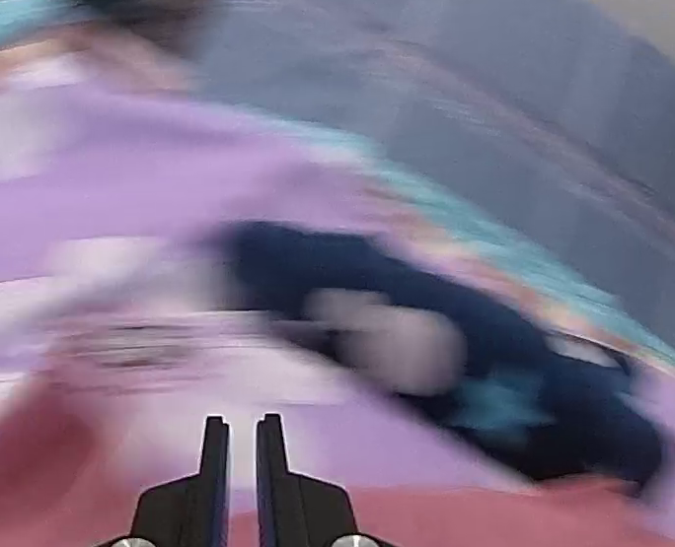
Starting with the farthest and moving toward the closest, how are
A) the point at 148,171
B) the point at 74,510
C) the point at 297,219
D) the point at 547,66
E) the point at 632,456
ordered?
the point at 547,66 > the point at 297,219 > the point at 148,171 > the point at 632,456 > the point at 74,510

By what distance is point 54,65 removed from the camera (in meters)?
0.480

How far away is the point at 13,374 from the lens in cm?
29.4

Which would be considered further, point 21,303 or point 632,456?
point 632,456

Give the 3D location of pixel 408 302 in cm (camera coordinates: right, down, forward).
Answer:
(4.9, 1.9, 41.7)

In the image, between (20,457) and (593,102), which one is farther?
(593,102)

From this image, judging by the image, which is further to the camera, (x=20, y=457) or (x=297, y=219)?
(x=297, y=219)

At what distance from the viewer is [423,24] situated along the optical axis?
0.878 meters

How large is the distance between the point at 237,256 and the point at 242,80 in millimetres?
413

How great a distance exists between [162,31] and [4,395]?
0.726m

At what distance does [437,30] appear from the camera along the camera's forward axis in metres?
0.882

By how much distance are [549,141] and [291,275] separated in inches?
24.96

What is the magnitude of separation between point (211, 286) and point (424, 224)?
0.381m

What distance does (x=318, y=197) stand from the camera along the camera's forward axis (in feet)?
2.041

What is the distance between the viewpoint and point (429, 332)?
405 mm

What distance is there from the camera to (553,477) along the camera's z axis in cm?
37.4

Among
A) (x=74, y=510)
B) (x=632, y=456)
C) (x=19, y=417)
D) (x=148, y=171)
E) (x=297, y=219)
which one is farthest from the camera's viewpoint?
(x=297, y=219)

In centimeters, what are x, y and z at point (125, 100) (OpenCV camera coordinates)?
(-18.9, -16.0, 51.4)

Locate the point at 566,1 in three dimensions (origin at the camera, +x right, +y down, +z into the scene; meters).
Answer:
(0.412, -0.466, 0.930)

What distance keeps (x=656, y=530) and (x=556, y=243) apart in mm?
537

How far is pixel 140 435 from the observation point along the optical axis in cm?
28.9

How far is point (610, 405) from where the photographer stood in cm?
38.4
